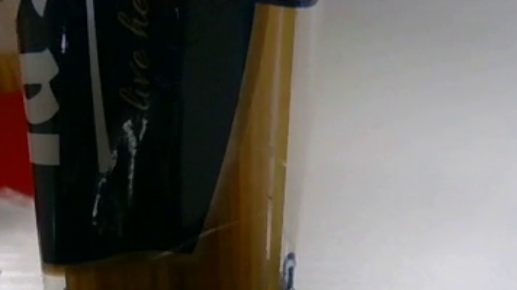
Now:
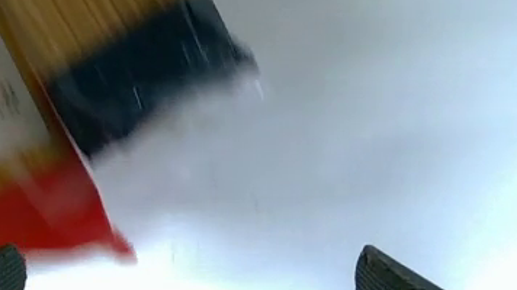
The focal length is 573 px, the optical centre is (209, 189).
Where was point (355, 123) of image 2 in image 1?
[330, 157]
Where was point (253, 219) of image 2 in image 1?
hidden
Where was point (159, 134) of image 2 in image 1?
hidden
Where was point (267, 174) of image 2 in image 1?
hidden
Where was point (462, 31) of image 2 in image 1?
[443, 97]
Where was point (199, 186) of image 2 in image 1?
hidden
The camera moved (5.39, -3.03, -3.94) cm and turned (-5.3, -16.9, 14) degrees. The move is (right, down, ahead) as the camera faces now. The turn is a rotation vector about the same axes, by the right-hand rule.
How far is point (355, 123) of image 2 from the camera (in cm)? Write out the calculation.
Same point in image 1: (330, 157)
Lens distortion: small
With the camera's turn undone = (330, 157) rotated by (5.3, 16.9, -14) degrees = (505, 42)
Disparity in x = 505 - 355 = 150 px
Pixels from centre = 505 - 209 = 296 px
Depth = (focal length × move right - pixels from centre × move ahead) / disparity = (573 × 5.39 - 296 × (-3.94)) / 150 = (3088.47 - (-1166.24)) / 150 = 4254.71 / 150 = 28.4 cm
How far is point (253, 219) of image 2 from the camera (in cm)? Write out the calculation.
Same point in image 1: hidden, so can't triangulate
Estimated depth ≈ 29.4 cm
